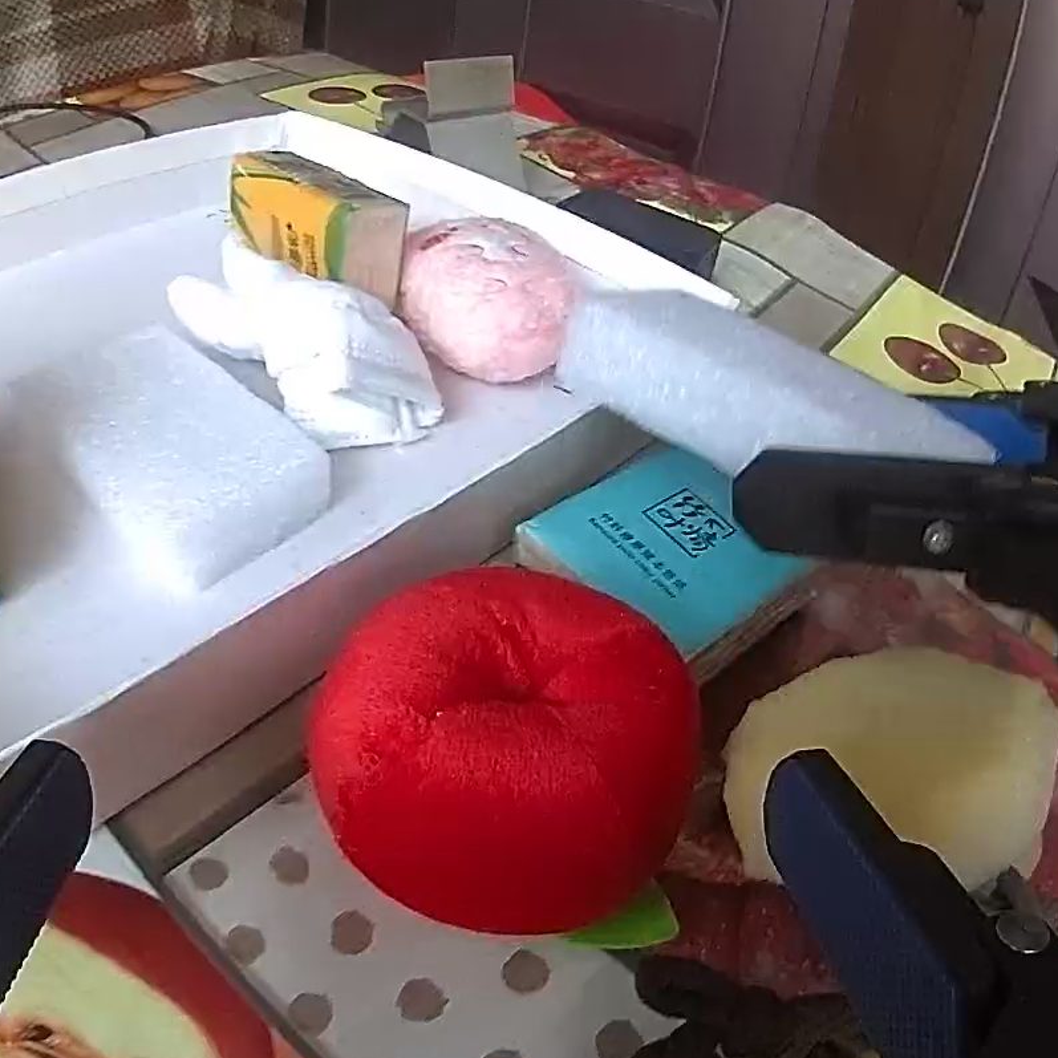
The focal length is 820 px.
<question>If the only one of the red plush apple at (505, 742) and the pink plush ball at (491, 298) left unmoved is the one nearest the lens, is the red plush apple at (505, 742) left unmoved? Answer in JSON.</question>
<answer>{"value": "yes"}</answer>
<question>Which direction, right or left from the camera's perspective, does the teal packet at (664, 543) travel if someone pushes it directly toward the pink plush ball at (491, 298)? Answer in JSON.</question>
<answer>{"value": "left"}</answer>
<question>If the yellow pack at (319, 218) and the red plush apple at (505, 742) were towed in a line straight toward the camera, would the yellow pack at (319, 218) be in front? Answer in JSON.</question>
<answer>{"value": "no"}</answer>
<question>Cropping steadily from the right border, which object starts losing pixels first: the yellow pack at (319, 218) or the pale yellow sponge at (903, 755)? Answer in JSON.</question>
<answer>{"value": "the pale yellow sponge"}</answer>
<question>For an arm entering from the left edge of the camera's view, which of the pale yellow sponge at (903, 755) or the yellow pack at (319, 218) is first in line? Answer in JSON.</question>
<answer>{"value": "the yellow pack"}</answer>
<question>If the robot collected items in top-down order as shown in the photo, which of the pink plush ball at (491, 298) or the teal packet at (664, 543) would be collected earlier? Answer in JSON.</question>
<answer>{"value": "the pink plush ball"}</answer>
